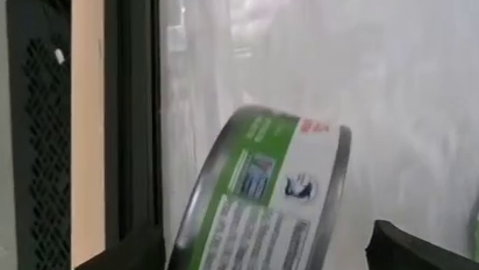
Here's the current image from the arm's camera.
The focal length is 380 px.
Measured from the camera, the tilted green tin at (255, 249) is 8.6 cm away.
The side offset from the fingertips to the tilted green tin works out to 0.4 cm left.
